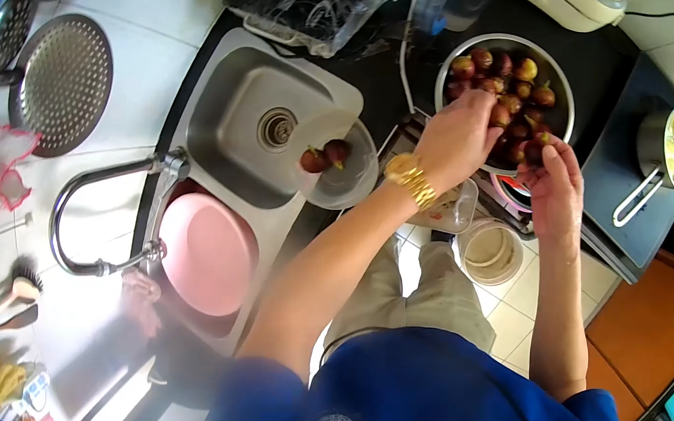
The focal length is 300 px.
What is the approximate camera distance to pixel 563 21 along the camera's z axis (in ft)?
1.195

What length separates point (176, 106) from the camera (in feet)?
1.963

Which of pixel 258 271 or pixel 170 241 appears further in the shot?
pixel 170 241

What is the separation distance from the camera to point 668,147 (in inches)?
10.30

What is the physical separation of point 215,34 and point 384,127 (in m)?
0.446

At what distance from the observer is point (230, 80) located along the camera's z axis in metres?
0.631

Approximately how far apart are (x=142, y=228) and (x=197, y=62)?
17.44 inches

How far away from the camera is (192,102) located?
0.596m

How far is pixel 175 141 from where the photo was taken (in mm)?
626

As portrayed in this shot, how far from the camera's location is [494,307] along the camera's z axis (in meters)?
1.350

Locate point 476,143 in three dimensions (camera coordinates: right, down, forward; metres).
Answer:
(0.161, -0.081, 0.319)

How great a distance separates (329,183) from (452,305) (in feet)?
1.163

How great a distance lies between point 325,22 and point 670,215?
0.847m

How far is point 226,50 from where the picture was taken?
0.555 metres

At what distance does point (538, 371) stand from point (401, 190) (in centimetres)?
34.2

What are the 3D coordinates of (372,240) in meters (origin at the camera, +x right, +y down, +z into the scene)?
(0.040, 0.034, 0.335)

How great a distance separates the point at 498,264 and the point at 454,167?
3.784ft

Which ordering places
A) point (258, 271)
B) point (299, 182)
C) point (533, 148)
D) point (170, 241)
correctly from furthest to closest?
1. point (170, 241)
2. point (258, 271)
3. point (299, 182)
4. point (533, 148)

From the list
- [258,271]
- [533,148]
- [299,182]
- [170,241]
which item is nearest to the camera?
[533,148]

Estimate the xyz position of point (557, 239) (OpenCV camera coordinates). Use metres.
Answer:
(0.270, 0.034, 0.296)

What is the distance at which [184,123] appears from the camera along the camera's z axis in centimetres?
61.2
